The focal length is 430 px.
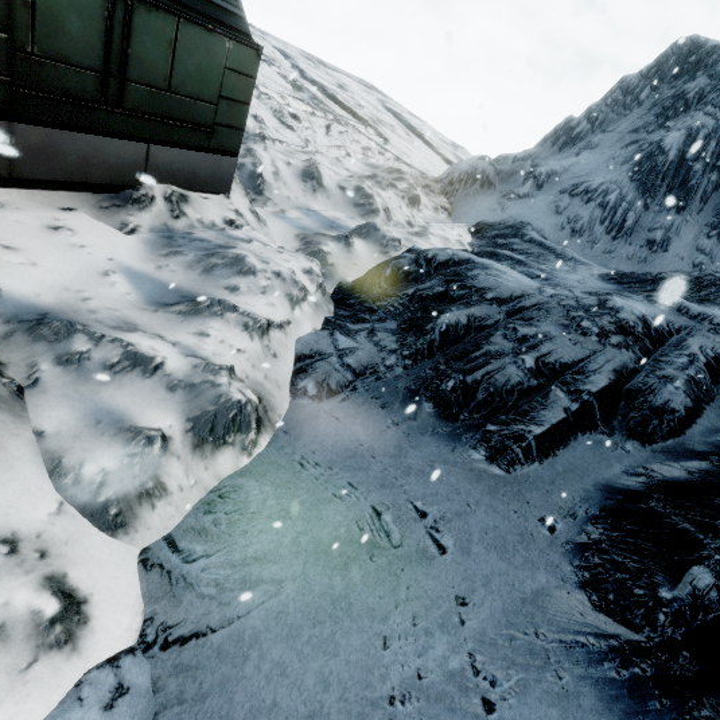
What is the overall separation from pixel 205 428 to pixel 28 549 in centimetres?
150

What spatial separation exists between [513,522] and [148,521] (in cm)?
334

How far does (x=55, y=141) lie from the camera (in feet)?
17.9

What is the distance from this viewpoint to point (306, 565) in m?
3.68

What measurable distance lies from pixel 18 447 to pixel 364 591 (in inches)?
118

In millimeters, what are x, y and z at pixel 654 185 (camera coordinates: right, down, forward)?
(11518, -6882, 16704)

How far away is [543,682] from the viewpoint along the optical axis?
330cm

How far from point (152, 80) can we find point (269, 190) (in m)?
4.20

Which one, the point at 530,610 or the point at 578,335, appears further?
the point at 578,335

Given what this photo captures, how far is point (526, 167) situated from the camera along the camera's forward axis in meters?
19.9

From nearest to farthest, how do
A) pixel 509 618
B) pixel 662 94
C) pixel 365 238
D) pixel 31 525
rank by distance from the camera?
pixel 31 525 < pixel 509 618 < pixel 365 238 < pixel 662 94

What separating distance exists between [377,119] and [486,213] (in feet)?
53.3

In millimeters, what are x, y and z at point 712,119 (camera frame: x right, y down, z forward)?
(13514, -9273, 16272)

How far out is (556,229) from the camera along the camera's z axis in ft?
57.4

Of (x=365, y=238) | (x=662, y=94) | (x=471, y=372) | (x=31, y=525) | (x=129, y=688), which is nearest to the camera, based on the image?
(x=129, y=688)

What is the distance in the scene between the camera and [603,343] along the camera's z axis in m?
6.48

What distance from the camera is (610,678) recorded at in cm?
335

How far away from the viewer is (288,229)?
899 cm

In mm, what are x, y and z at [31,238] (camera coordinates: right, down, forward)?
(-4097, -1519, 5204)

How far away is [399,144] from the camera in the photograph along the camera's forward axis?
26394 mm

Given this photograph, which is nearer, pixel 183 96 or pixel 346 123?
pixel 183 96

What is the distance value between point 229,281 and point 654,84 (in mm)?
23957

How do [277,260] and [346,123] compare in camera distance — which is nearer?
[277,260]
